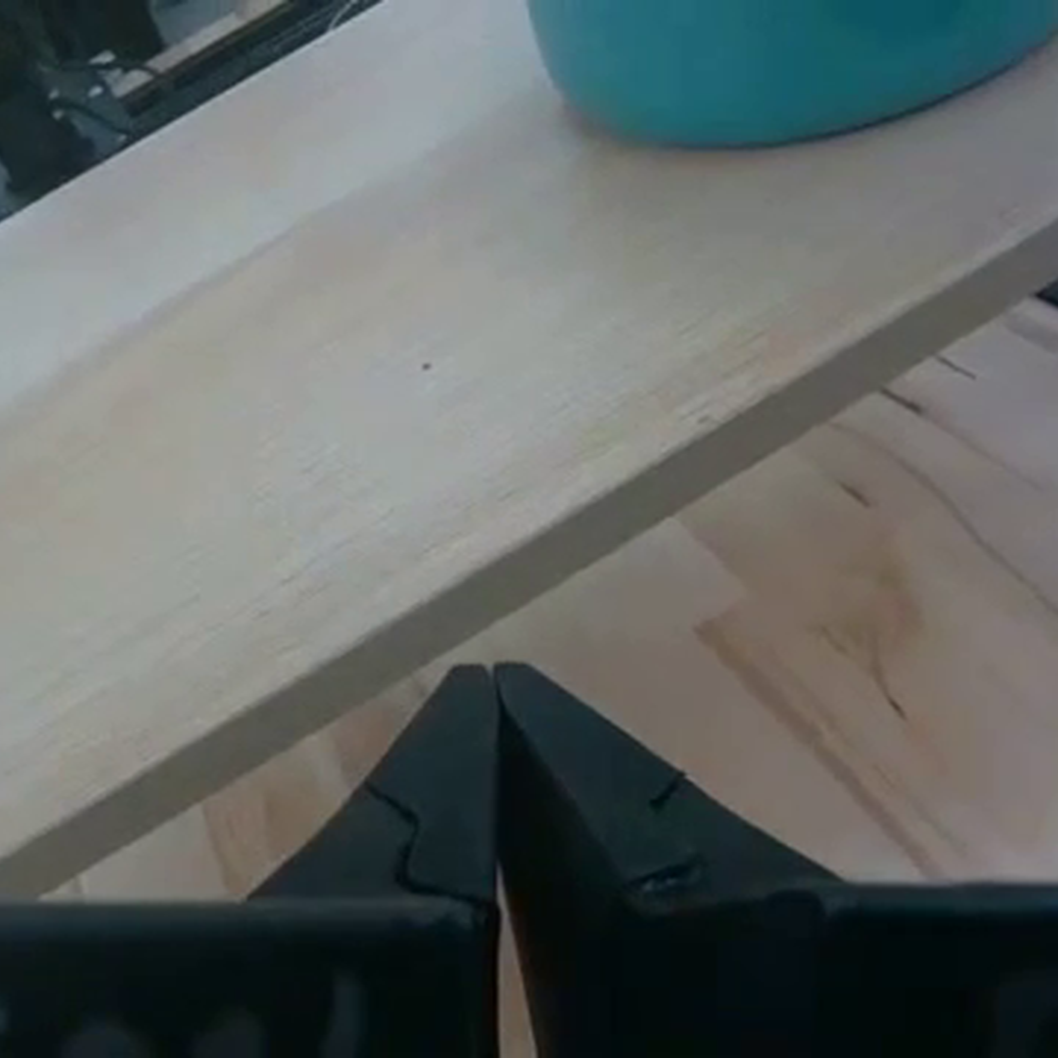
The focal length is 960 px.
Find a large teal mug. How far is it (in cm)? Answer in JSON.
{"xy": [692, 72], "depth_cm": 15.5}
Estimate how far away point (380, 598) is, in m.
0.128
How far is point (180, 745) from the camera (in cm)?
12.4
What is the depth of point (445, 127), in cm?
20.5
